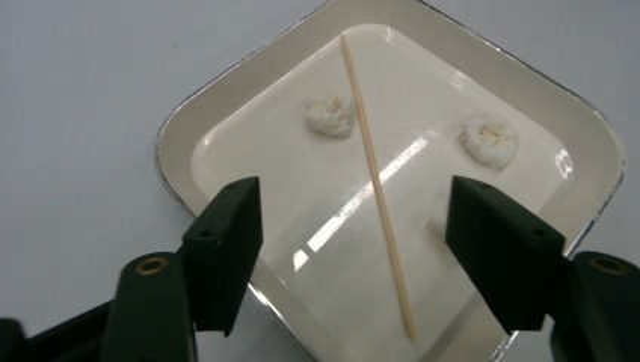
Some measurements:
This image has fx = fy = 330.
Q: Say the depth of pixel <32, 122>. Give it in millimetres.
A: 161 millimetres.
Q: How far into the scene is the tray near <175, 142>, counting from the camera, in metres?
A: 0.140 metres.
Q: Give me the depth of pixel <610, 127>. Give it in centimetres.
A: 13.4 centimetres.
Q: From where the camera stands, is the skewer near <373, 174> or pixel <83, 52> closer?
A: The skewer near <373, 174>.
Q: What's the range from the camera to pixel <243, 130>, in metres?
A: 0.155 metres.
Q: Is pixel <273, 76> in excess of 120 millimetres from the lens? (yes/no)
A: Yes.
